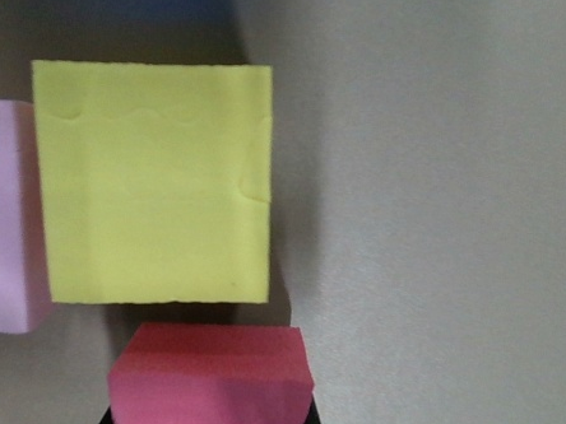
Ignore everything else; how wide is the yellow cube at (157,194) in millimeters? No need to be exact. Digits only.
59

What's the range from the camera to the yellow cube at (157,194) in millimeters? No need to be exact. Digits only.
129

